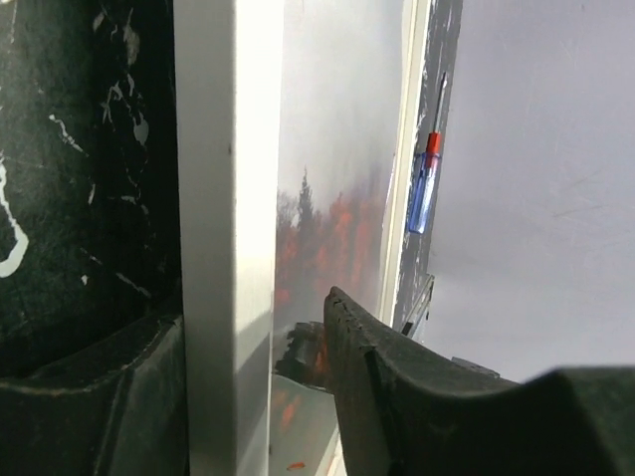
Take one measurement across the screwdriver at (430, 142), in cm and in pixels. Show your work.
Actual size ≈ 19.4 cm
Edges: (413, 232), (444, 73)
Size in the image = √((444 − 413)² + (232 − 73)²) = 162 px
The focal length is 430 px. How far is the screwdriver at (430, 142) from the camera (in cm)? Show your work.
Depth = focal length × actual size / size in the image = 430 × 19.4 / 162 = 51.5 cm
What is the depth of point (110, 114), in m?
0.109
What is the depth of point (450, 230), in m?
0.769
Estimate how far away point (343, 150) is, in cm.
22.4
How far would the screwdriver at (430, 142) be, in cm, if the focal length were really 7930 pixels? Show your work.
Depth = focal length × actual size / size in the image = 7930 × 19.4 / 162 = 949.6 cm
